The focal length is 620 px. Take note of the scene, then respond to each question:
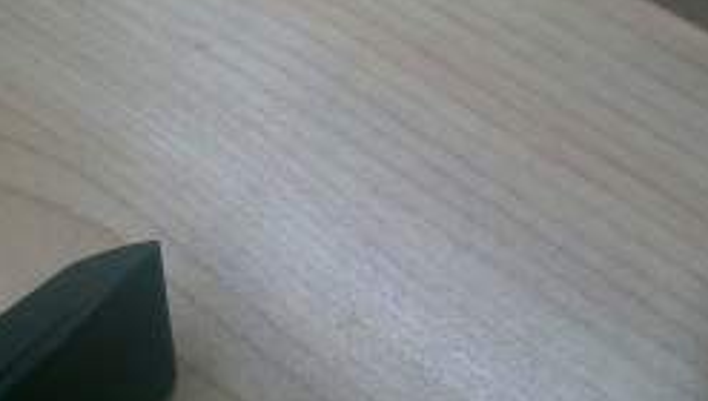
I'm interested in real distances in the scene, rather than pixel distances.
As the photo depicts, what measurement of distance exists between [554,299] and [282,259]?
51mm

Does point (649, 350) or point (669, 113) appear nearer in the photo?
point (649, 350)

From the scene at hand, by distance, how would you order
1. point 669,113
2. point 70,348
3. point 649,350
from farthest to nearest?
point 669,113, point 649,350, point 70,348

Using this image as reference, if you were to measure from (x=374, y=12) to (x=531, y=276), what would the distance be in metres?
0.074

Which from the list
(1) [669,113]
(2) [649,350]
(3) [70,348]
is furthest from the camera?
(1) [669,113]

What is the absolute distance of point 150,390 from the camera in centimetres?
8.7

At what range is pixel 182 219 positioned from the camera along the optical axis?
12.5 centimetres

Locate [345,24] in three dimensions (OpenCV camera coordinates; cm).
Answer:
(-0.2, -4.1, 14.7)

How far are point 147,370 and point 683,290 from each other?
0.090 m

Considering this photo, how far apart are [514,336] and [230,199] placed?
6.1 cm

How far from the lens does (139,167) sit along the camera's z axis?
13.2 centimetres

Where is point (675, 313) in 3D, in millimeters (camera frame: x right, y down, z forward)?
(57, 20, 105)

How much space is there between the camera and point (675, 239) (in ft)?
0.368

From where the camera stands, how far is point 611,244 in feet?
0.371

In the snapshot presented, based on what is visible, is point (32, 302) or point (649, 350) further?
point (649, 350)

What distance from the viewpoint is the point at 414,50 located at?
141 millimetres

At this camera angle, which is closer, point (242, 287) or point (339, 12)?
point (242, 287)

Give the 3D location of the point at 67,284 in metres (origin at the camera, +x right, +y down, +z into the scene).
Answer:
(-0.035, 0.011, 0.080)

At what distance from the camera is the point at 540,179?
12.2cm

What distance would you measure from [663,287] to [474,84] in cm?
5.8

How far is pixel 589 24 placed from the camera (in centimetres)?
14.0

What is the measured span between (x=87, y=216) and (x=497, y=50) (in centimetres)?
9.3

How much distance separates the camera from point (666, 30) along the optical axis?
13.7cm
